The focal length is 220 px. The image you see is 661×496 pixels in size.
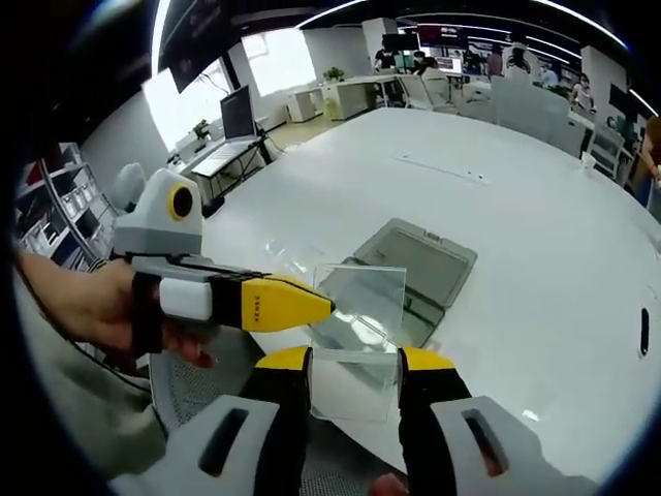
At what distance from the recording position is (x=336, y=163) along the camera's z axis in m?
0.650

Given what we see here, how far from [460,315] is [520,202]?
1.124ft

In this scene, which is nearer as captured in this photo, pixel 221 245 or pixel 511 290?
pixel 511 290

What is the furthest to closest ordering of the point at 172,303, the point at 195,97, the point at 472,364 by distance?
1. the point at 195,97
2. the point at 472,364
3. the point at 172,303

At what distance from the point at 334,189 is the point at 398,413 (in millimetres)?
503

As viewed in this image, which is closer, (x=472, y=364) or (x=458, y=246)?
(x=472, y=364)

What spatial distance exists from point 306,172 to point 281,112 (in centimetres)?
466.5

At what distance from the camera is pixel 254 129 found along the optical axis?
2.316 feet

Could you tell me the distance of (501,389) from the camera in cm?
18.6

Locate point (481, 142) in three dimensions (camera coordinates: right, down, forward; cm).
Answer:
(49.0, -40.0, 61.3)

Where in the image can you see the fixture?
(408, 271)

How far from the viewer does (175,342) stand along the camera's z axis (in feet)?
0.361

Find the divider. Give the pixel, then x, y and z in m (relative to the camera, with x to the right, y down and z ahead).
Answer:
[356, 326], at (0.005, 0.043, 0.120)

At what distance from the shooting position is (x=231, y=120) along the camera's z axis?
762mm

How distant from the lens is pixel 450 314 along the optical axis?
0.278m

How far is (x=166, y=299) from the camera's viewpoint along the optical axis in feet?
0.268

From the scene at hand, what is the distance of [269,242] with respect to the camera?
0.463m

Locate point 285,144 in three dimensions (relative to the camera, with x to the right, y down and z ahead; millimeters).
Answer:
(-1058, -1813, 3254)

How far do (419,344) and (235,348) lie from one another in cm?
27.4
